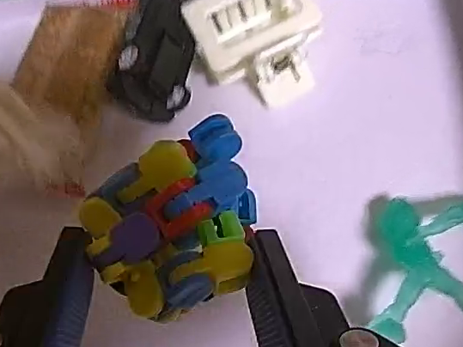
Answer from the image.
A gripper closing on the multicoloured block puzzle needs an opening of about 38 mm.
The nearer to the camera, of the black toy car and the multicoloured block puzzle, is the multicoloured block puzzle.
